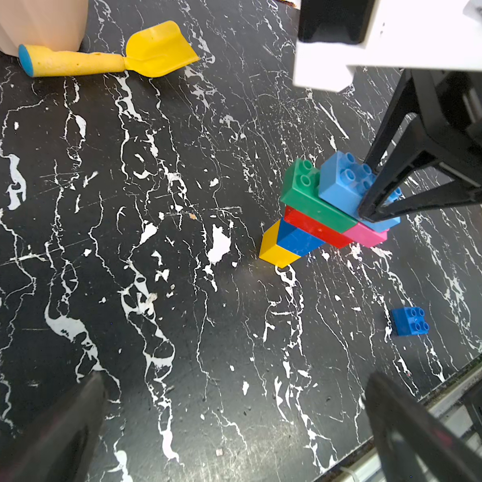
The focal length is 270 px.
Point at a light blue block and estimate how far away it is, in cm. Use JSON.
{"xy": [346, 181], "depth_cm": 19.4}
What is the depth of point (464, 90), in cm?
12.5
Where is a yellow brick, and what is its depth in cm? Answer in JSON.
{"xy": [279, 256], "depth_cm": 29.4}
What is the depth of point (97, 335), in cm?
21.4
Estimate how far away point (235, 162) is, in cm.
34.5
